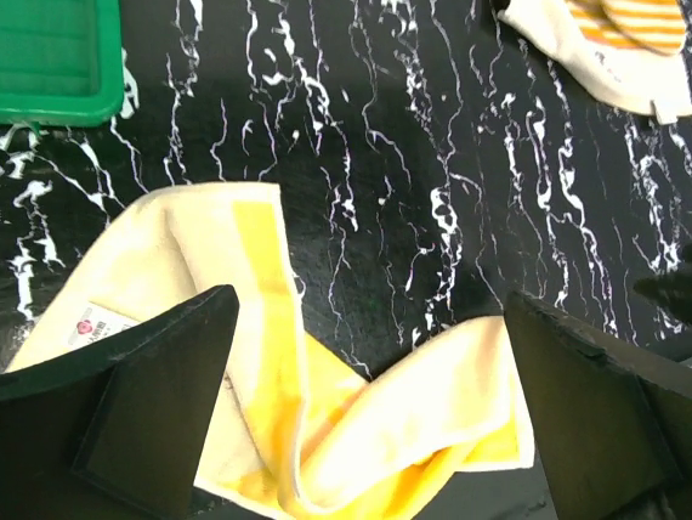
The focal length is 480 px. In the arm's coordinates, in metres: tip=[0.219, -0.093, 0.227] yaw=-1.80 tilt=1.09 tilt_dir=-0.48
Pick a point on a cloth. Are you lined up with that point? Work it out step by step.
Cloth: at (310, 440)
Spot straight below the gripper: (239, 302)
Offset right in the image ≈ 0.052 m
Offset up in the image ≈ -0.097 m
Image right, in the arm's axes = (cos(yaw), sin(yaw)) = (cos(-1.80), sin(-1.80)) = (-0.227, -0.974)
Image up, in the arm's axes = (-sin(yaw), cos(yaw)) = (0.974, -0.227)
Move = offset right * image right + offset up * image up = 0.052 * (-0.227, -0.974) + (-0.097) * (0.974, -0.227) = (-0.106, -0.029) m
New position = tip + move = (0.219, -0.093) + (-0.106, -0.029) = (0.113, -0.122) m
Length of the move = sqrt((-0.106)^2 + (-0.029)^2) = 0.110 m
Lined up (within 0.02 m)? 0.110 >= 0.02, so no
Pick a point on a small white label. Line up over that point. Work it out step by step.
Small white label: at (97, 325)
Spot straight below the gripper: (239, 302)
Offset right in the image ≈ -0.089 m
Offset up in the image ≈ -0.017 m
Image right, in the arm's axes = (cos(yaw), sin(yaw)) = (cos(-1.80), sin(-1.80)) = (-0.227, -0.974)
Image up, in the arm's axes = (-sin(yaw), cos(yaw)) = (0.974, -0.227)
Move = offset right * image right + offset up * image up = -0.089 * (-0.227, -0.974) + (-0.017) * (0.974, -0.227) = (0.004, 0.091) m
New position = tip + move = (0.219, -0.093) + (0.004, 0.091) = (0.223, -0.002) m
Length of the move = sqrt(0.004^2 + 0.091^2) = 0.091 m
Lined up to begin with (within 0.02 m)? 0.091 >= 0.02, so no
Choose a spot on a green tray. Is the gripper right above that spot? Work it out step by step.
Green tray: at (54, 63)
Spot straight below the gripper: (239, 302)
Offset right in the image ≈ -0.131 m
Offset up in the image ≈ 0.154 m
Image right, in the arm's axes = (cos(yaw), sin(yaw)) = (cos(-1.80), sin(-1.80)) = (-0.227, -0.974)
Image up, in the arm's axes = (-sin(yaw), cos(yaw)) = (0.974, -0.227)
Move = offset right * image right + offset up * image up = -0.131 * (-0.227, -0.974) + 0.154 * (0.974, -0.227) = (0.180, 0.093) m
New position = tip + move = (0.219, -0.093) + (0.180, 0.093) = (0.399, 0.000) m
Length of the move = sqrt(0.180^2 + 0.093^2) = 0.203 m
Lined up (within 0.02 m)? 0.203 >= 0.02, so no
